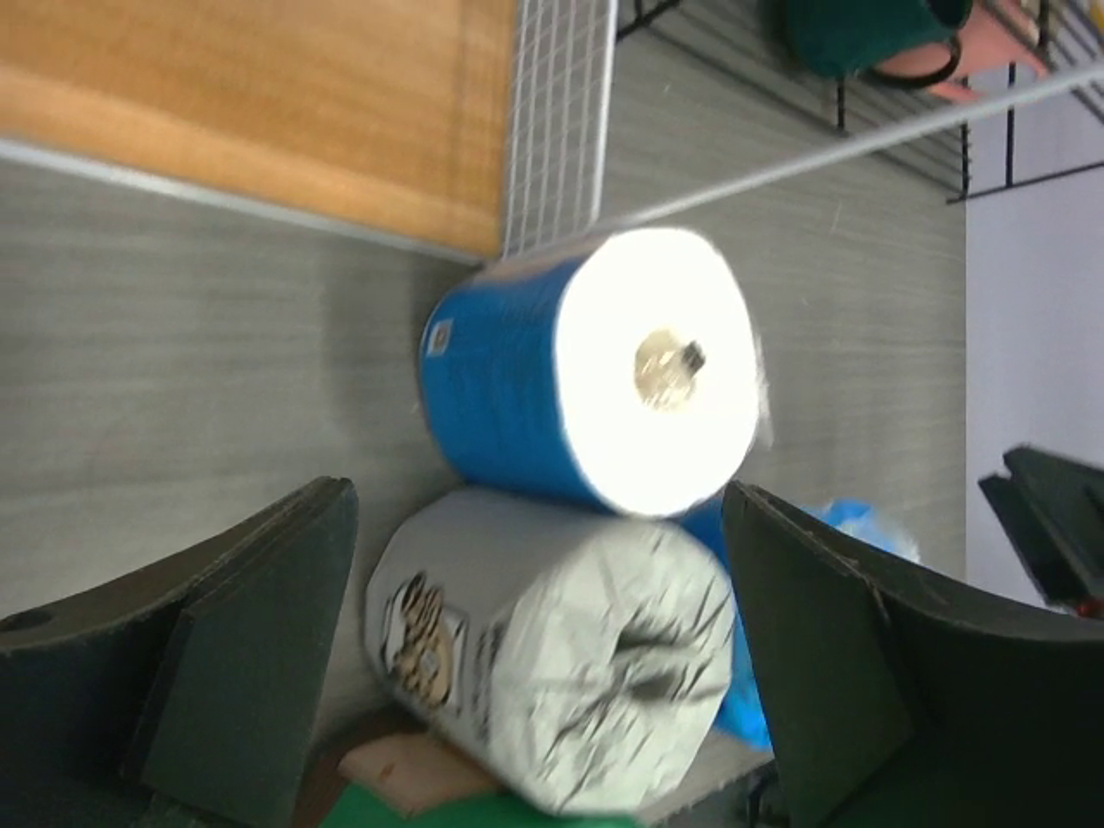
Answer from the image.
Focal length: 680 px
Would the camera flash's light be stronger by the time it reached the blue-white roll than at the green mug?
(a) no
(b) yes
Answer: b
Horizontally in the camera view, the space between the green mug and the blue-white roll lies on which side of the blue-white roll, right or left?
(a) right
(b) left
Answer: a
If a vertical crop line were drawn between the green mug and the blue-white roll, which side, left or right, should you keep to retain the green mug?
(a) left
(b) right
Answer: b
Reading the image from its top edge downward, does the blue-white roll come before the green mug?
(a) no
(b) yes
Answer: a
